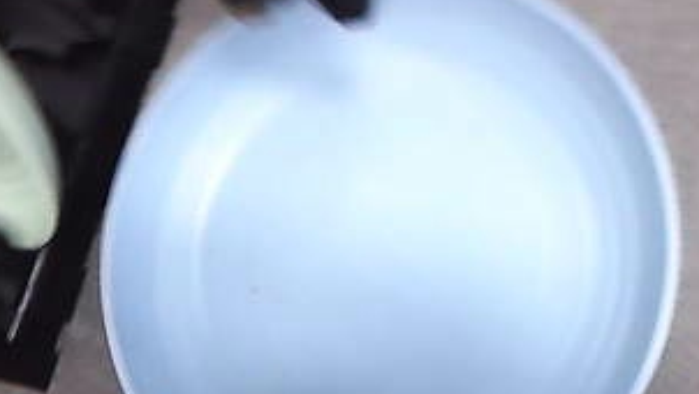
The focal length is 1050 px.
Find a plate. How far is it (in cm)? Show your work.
Location: (390, 267)
Endpoints: (119, 372), (668, 160)
Apparent span = √((668 - 119)² + (372 - 160)²) = 589 px
Actual span ≈ 21.0 cm
Distance from the camera = focal length × actual span / apparent span = 1050 × 21.0 / 589 = 37.4 cm
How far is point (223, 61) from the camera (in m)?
0.40
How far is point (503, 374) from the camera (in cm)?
34.4
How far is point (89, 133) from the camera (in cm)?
43.0
